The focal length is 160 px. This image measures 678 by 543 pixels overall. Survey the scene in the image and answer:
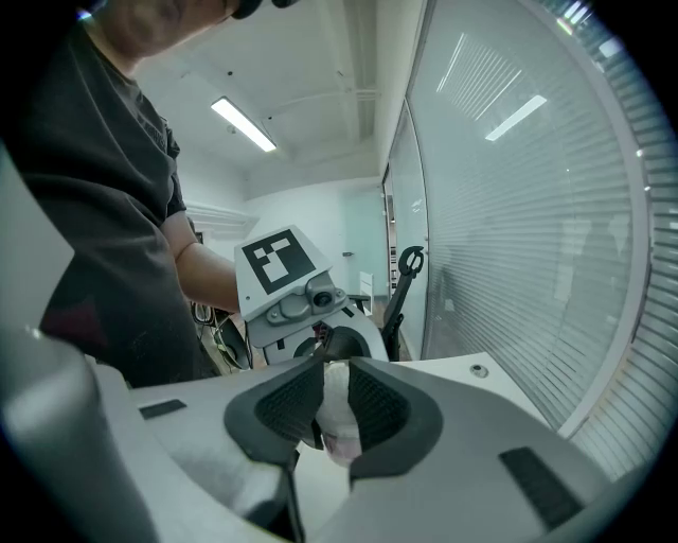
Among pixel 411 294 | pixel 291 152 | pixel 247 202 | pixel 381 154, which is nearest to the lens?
pixel 411 294

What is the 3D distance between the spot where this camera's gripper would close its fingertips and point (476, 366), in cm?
59.3

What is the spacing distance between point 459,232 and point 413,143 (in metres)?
0.840

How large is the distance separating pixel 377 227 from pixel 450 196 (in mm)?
2275

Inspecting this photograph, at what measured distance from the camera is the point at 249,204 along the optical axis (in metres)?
3.229

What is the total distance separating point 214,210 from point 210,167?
3.302 ft

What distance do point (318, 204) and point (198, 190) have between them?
7.322 feet

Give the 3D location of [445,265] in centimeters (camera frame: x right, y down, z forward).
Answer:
(60.6, -4.9, 81.1)

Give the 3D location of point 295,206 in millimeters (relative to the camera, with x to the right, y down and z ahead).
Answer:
(-887, -1387, 3071)

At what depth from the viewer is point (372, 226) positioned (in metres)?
2.891

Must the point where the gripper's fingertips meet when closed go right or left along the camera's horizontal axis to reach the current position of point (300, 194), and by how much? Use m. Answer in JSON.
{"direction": "left", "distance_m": 0.768}

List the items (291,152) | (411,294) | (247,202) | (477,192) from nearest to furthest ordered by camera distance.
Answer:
(477,192) < (411,294) < (291,152) < (247,202)

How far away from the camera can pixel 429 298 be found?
1.045m

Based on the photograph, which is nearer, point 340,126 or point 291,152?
point 340,126

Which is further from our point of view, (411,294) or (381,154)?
(381,154)

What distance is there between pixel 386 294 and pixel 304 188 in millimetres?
2682

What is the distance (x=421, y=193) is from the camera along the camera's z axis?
1012mm

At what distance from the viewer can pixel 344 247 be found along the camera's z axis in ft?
9.980

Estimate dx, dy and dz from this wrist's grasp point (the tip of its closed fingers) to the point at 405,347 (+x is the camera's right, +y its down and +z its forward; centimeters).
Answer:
(75.6, 76.8, 153.0)

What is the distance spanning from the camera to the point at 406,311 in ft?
5.388

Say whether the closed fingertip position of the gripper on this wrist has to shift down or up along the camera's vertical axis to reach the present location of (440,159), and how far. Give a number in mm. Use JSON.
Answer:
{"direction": "up", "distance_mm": 673}

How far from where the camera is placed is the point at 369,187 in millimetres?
2779

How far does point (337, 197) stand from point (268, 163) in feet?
5.992

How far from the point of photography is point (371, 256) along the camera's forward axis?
9.817ft

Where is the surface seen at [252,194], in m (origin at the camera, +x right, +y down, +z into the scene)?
(-1.954, -1.813, 3.182)

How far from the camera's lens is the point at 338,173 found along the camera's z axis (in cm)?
282.4
